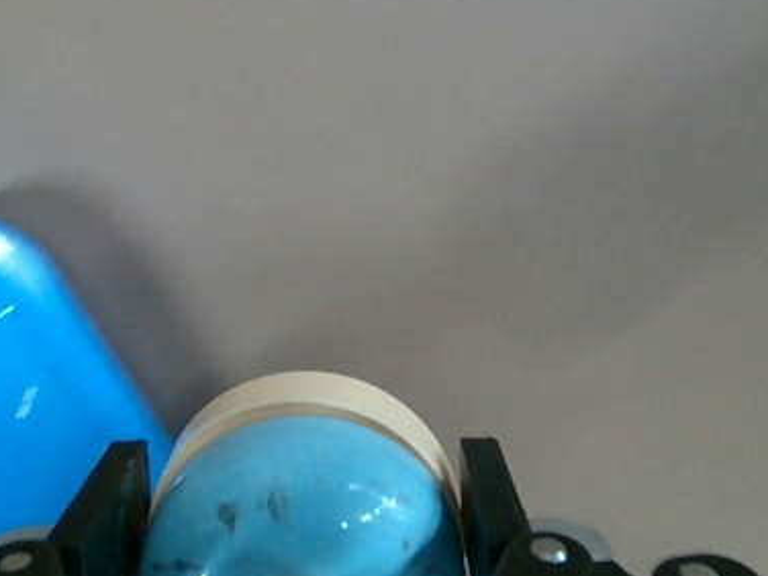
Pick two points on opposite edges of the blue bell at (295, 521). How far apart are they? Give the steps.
Actual size ≈ 5.3 cm
Edge pixels: (150, 521), (460, 521)
Size in the image = 460 - 150 = 310 px
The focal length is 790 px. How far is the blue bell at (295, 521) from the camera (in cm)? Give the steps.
Distance from the camera = focal length × actual size / size in the image = 790 × 5.3 / 310 = 13.5 cm
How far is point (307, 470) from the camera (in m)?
0.129
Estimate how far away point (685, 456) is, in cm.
29.1
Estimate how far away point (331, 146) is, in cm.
27.9
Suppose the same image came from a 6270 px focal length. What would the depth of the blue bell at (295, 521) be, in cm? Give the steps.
Distance from the camera = focal length × actual size / size in the image = 6270 × 5.3 / 310 = 107.2 cm
